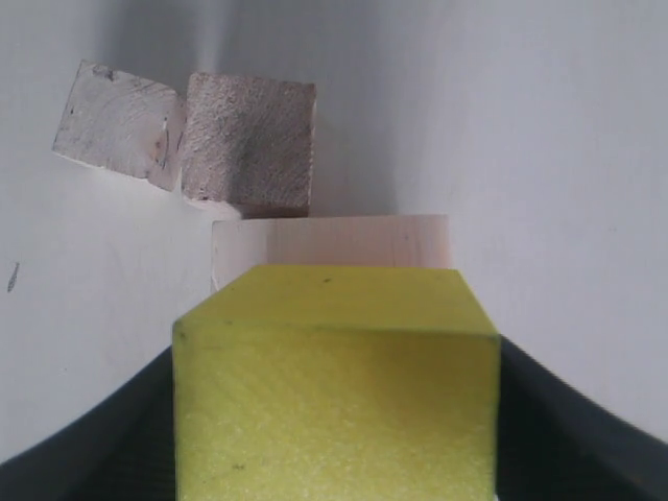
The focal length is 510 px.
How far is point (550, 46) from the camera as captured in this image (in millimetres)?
263

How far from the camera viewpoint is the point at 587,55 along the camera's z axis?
0.26 metres

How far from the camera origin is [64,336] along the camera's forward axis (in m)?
0.24

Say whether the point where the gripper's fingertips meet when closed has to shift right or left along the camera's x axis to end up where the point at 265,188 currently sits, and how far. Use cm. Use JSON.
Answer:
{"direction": "left", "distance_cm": 2.7}

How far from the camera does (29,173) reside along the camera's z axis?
0.24 m

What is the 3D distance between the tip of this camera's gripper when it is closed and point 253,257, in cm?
5.9

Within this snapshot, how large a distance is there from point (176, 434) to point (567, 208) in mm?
227

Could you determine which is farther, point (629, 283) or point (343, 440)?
point (629, 283)

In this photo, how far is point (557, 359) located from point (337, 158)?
0.481 feet

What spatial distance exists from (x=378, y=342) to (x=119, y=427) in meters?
0.04

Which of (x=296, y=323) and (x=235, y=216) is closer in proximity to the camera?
(x=296, y=323)

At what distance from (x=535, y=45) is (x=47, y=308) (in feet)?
0.88

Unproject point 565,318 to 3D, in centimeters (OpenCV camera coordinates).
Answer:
(11.5, 4.3, 25.6)

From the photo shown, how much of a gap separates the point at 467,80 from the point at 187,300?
174 millimetres

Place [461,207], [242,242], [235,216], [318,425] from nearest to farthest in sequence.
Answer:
[318,425], [242,242], [235,216], [461,207]

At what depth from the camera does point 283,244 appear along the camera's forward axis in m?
0.17

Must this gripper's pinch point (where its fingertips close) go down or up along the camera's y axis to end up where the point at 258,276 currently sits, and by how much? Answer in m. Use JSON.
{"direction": "up", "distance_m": 0.022}

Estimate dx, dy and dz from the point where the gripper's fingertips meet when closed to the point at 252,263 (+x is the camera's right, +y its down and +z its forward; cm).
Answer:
(-2.7, -2.3, 4.6)

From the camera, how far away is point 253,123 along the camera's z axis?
0.663 feet

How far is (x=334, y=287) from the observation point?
0.12 metres

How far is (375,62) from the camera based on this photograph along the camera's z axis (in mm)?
257

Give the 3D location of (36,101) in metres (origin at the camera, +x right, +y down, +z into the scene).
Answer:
(-0.139, -0.061, 0.245)

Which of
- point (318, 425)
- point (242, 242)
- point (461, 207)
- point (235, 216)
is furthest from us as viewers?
point (461, 207)

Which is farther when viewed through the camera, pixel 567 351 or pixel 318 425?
pixel 567 351

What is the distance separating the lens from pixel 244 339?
87mm

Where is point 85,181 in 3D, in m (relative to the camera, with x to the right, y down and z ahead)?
(-0.115, -0.023, 0.243)

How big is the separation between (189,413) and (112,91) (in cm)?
16.2
